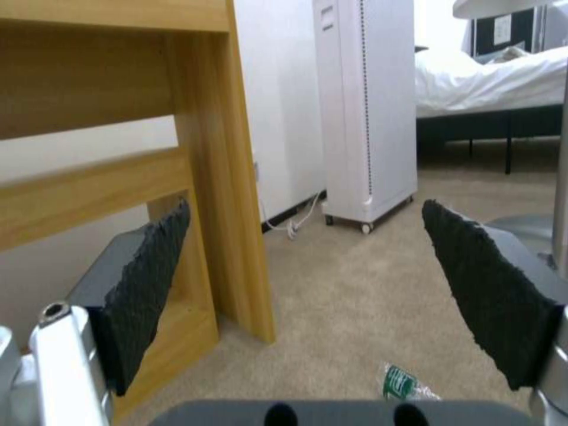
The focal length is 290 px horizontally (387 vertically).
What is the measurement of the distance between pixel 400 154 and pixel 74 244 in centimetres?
146.1

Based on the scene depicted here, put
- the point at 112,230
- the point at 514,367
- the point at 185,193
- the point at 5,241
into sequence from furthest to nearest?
the point at 112,230 → the point at 185,193 → the point at 5,241 → the point at 514,367

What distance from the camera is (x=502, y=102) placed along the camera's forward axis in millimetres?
1817

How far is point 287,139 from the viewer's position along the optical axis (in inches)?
69.11

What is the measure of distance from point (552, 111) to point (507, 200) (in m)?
0.678

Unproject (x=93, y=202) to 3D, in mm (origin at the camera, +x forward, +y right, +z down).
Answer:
(633, -427, -11)

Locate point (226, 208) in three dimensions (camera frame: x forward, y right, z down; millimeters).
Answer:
(835, -170, -2)

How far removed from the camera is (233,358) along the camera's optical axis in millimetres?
823

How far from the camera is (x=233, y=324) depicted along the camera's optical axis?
95.6 centimetres

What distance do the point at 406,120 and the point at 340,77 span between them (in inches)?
17.29

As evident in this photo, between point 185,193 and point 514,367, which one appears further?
point 185,193

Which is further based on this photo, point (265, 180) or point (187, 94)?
point (265, 180)

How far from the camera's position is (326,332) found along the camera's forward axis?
2.798 feet

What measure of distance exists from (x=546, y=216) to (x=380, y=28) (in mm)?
956

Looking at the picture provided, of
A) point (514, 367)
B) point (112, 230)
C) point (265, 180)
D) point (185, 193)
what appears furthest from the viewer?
point (265, 180)

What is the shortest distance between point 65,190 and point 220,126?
36.2 centimetres

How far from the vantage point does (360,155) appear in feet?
4.291

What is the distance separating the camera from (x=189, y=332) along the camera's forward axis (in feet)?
2.703

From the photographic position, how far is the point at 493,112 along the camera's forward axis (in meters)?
1.958

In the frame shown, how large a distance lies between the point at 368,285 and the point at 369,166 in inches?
18.26

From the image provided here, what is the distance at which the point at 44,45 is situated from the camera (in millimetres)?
692

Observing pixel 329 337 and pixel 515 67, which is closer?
pixel 329 337

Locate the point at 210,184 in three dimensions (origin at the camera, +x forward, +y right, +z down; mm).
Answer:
(865, -225, -56)
